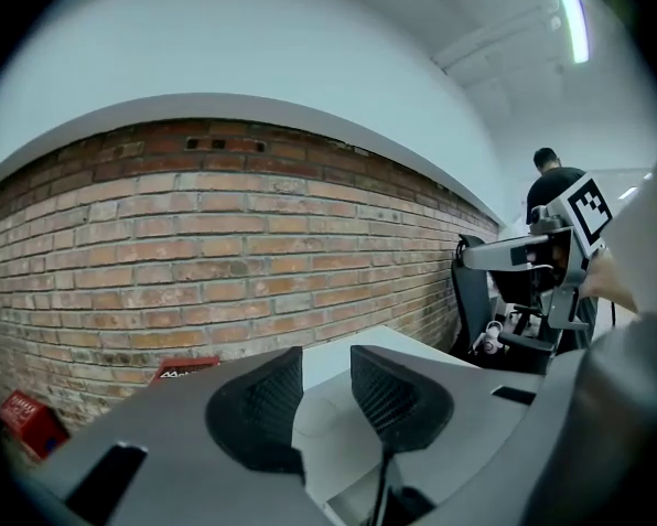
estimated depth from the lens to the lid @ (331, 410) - 22 cm
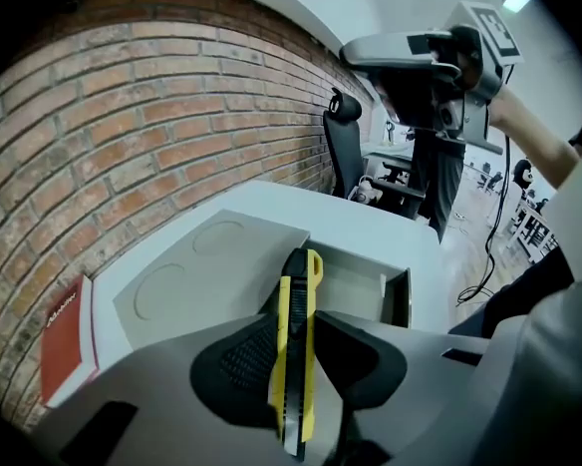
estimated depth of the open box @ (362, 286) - 19 cm
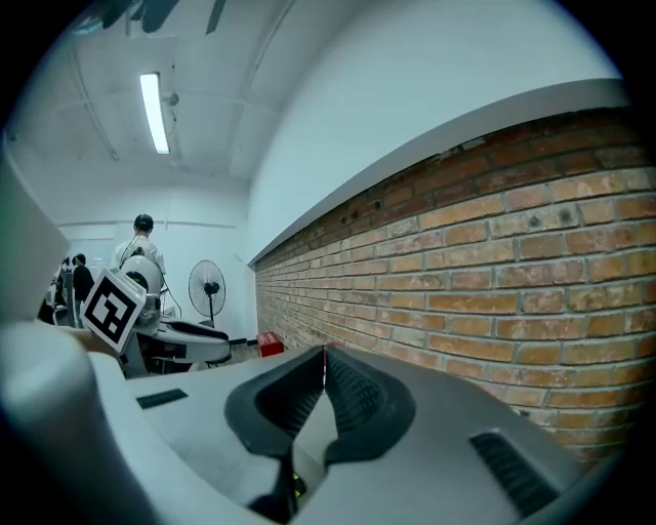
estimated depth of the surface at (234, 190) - 239 cm
